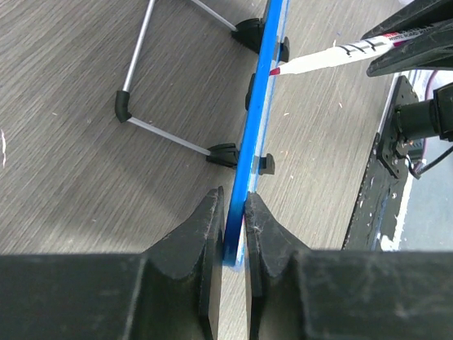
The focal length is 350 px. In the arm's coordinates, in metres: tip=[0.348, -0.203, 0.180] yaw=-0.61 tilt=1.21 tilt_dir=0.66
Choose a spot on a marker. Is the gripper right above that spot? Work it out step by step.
Marker: pixel (342, 55)
Going straight down, the gripper lands at: (103, 216)
Gap right in the image ~ 0.059 m
Gap up in the image ~ 0.079 m
Image right, in the arm's axes = (cos(yaw), sin(yaw)) = (cos(-0.61), sin(-0.61)) = (0.820, -0.573)
Image up, in the arm's axes = (-sin(yaw), cos(yaw)) = (0.573, 0.820)
Move = gap right * image right + gap up * image up = 0.059 * (0.820, -0.573) + 0.079 * (0.573, 0.820) = (0.094, 0.031) m
Goal = tip + move = (0.348, -0.203) + (0.094, 0.031) = (0.442, -0.172) m
Length of the move = sqrt(0.094**2 + 0.031**2) = 0.099 m
Lined up (within 0.02 m)? 0.099 >= 0.02, so no
